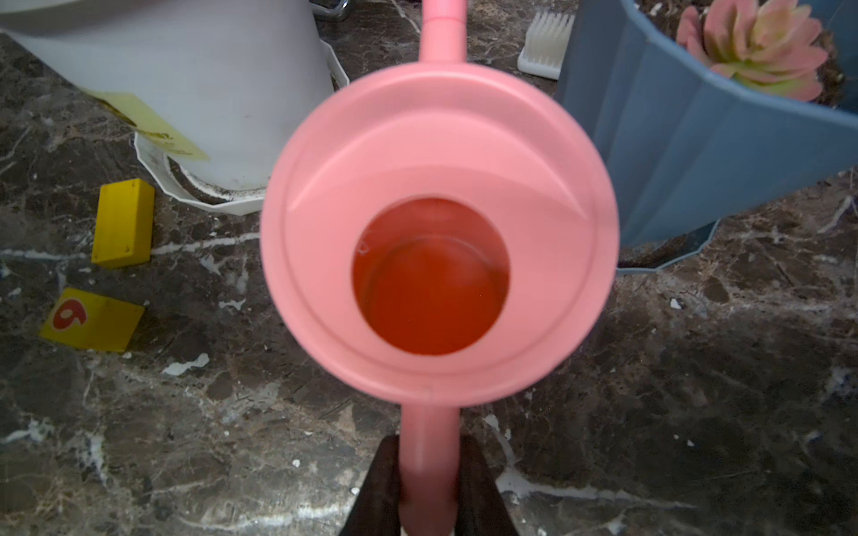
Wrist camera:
Distance between end-effector fingertips and the white bristle brush located at (x=545, y=41) in cm? Just the number.

28.7

